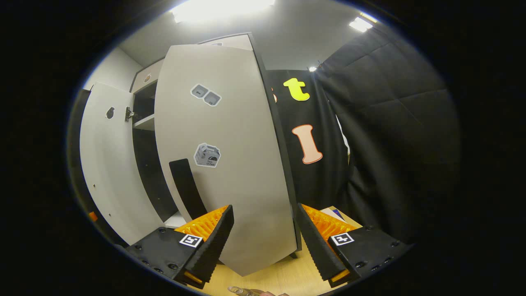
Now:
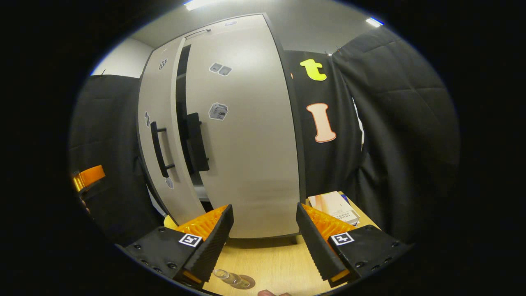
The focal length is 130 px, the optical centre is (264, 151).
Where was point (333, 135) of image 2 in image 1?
[320, 155]
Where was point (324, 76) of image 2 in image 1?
[307, 95]
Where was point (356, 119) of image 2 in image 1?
[341, 137]
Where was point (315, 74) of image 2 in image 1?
[298, 94]
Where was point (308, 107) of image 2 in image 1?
[293, 130]
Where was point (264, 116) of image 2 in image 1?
[254, 158]
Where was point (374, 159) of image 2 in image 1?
[362, 173]
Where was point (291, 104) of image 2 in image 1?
[279, 143]
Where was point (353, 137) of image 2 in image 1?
[339, 155]
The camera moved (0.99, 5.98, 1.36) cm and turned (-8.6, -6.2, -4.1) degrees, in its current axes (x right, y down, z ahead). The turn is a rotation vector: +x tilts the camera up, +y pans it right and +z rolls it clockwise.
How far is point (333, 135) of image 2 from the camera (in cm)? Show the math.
Same point in image 1: (320, 155)
Lens distortion: too large to triangulate
Depth ≈ 82.5 cm
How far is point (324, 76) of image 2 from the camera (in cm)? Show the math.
Same point in image 1: (307, 95)
Lens distortion: too large to triangulate
Depth ≈ 80.0 cm
